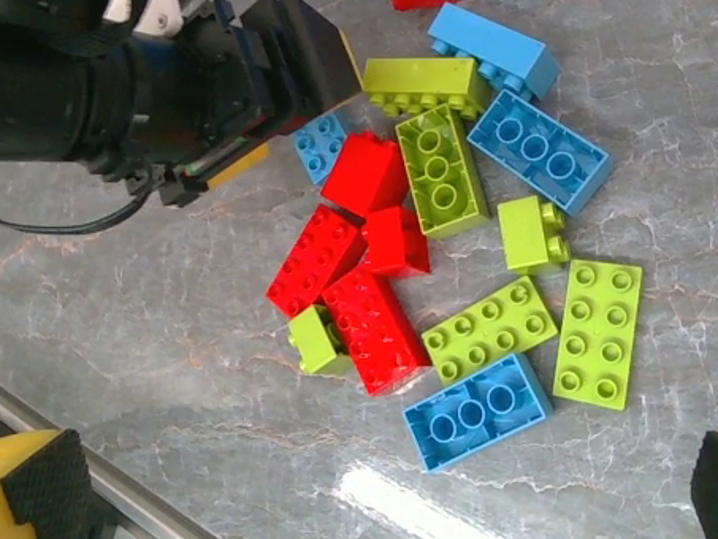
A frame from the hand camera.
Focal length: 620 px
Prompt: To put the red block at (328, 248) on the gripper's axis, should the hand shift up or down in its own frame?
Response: down

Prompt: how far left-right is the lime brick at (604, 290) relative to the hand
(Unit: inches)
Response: right: 3.9

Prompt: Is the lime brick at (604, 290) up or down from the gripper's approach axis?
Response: down

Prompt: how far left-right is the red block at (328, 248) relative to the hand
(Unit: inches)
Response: left: 1.3

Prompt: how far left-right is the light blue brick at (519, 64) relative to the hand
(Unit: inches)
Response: right: 2.5

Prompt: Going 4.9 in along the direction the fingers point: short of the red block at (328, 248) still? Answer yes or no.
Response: Yes

